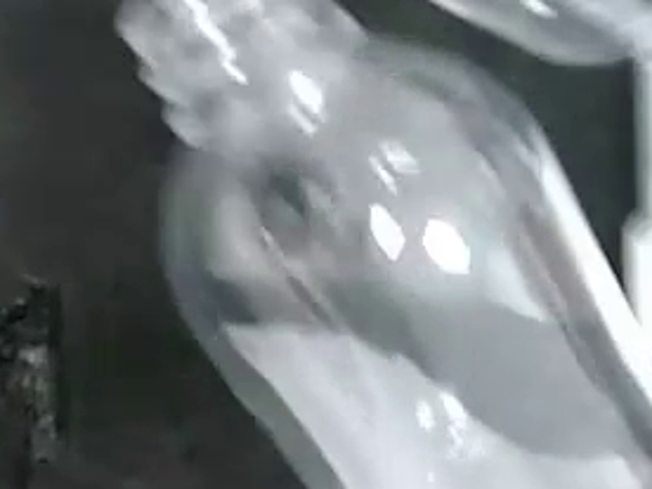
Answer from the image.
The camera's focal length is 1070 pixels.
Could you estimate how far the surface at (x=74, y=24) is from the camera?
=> ~122 millimeters.
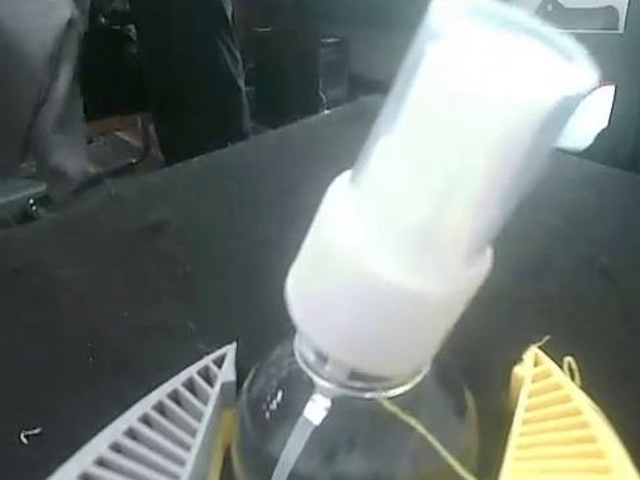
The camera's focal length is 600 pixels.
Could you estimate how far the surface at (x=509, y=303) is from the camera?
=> ~289 millimeters.
